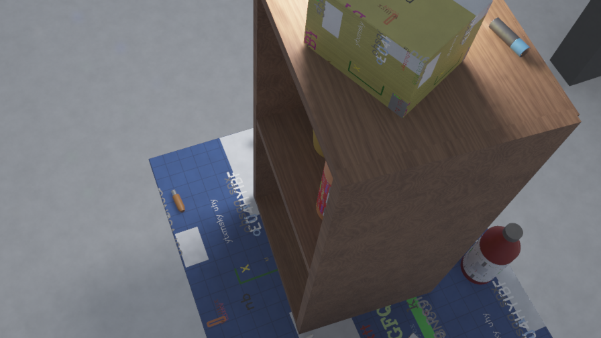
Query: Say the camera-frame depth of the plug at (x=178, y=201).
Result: It's about 44.6 inches away.
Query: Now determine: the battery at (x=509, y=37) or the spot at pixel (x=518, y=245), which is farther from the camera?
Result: It's the spot at pixel (x=518, y=245).
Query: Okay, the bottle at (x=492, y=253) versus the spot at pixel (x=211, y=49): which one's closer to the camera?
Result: The bottle at (x=492, y=253) is closer.
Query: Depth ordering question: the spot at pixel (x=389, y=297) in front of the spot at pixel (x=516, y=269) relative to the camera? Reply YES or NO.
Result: YES.
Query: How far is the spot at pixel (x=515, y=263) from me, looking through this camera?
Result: I'd estimate 84.2 inches.
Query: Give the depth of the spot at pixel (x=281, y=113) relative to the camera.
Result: It's roughly 35.9 inches from the lens.
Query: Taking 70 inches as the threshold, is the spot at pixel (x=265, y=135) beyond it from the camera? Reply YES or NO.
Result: NO.
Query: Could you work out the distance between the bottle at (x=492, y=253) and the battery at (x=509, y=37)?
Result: The distance is about 19.0 inches.
